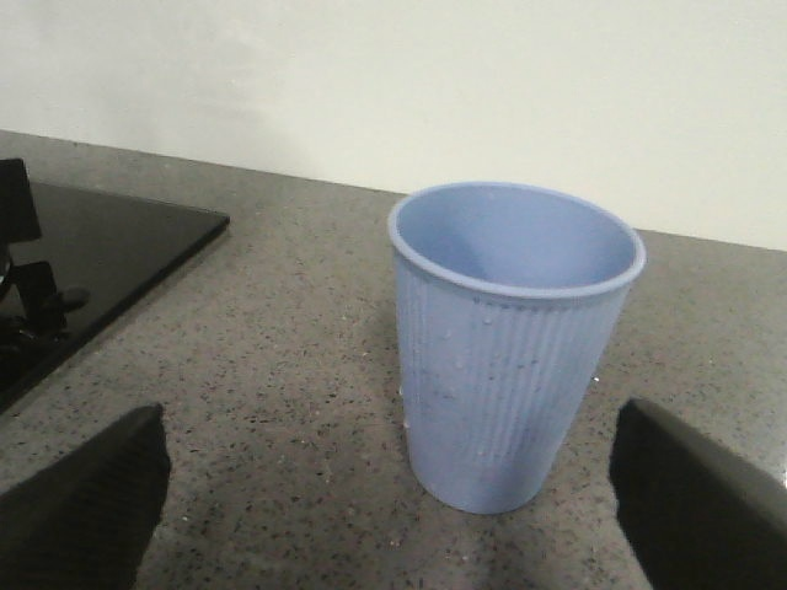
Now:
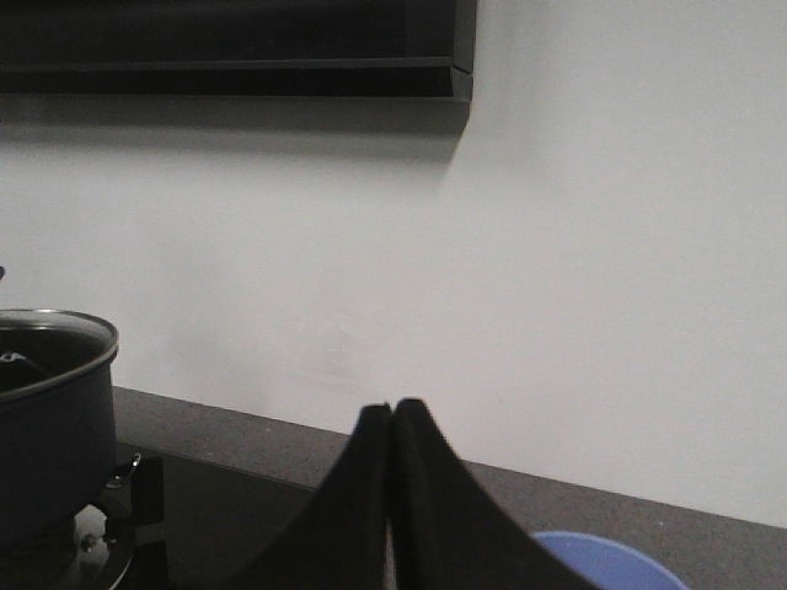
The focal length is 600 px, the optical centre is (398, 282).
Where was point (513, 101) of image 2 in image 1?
out of view
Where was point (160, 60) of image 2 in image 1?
out of view
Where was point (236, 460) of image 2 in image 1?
[132, 192]
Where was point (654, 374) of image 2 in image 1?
[593, 72]
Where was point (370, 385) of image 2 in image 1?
[280, 108]
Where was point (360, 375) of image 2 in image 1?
[267, 97]
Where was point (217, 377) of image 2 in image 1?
[99, 110]
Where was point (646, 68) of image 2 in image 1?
out of view
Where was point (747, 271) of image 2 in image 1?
out of view
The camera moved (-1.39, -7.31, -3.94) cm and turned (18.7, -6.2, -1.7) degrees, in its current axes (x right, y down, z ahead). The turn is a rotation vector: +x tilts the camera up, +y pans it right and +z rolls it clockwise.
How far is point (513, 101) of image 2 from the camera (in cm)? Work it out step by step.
In image 1: out of view, so can't triangulate
Depth by eye ≈ 47.1 cm
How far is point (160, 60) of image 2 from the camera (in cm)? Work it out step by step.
In image 1: out of view, so can't triangulate
Depth by eye ≈ 50.7 cm
